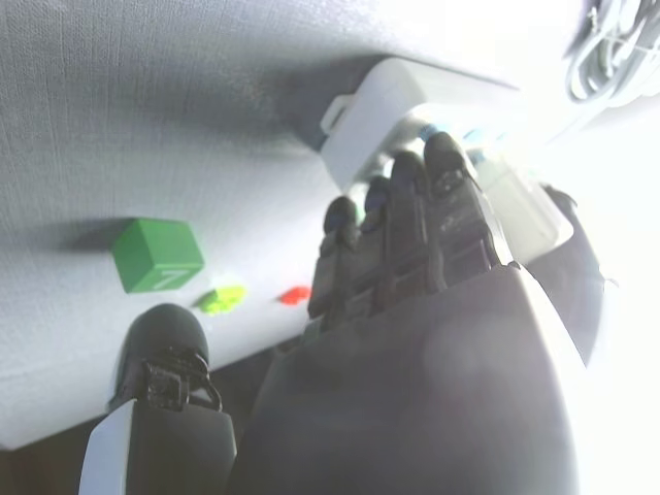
The 3D distance between the spot at <125, 287> and the spot at <607, 100> comes to 329 millimeters.
The camera is separated from the spot at <381, 139> by 154 millimeters.
The spot at <26, 282> is farther from the camera than the spot at <126, 81> by 63 millimeters.
The estimated depth of the spot at <607, 100> from the camera is 233 millimeters.
